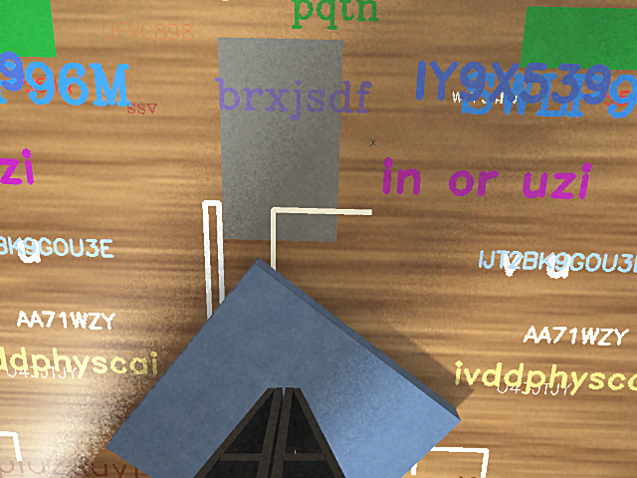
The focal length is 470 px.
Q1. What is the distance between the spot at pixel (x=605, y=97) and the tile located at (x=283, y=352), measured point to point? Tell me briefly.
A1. The distance is about 5.4 inches.

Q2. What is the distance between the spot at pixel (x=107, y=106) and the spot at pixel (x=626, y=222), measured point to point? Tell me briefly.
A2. The distance is about 7.1 inches.

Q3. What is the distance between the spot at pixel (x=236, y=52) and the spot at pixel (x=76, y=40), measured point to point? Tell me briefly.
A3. The distance is about 2.0 inches.

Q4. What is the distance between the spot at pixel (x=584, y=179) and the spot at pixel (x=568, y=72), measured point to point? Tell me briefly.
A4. The distance is about 1.4 inches.

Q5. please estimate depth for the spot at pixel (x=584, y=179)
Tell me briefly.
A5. Somewhere near 6.3 inches.

